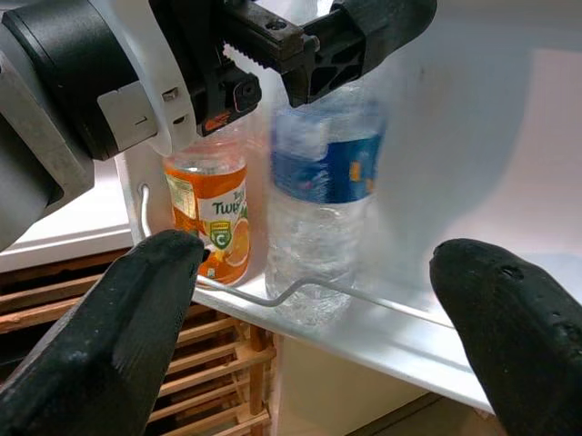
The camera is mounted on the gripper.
**how far between the orange juice bottle @ (211, 214) and the lowest door shelf @ (383, 332)
Roughly is fine.**
Roughly 134 millimetres

**Of the two, the spot at (43, 314) and the lowest door shelf @ (383, 332), which is closest to the camera?**
The lowest door shelf @ (383, 332)

**How far away from the viewer does the orange juice bottle @ (211, 214) sit? Roughly is fine.**
Roughly 241 millimetres

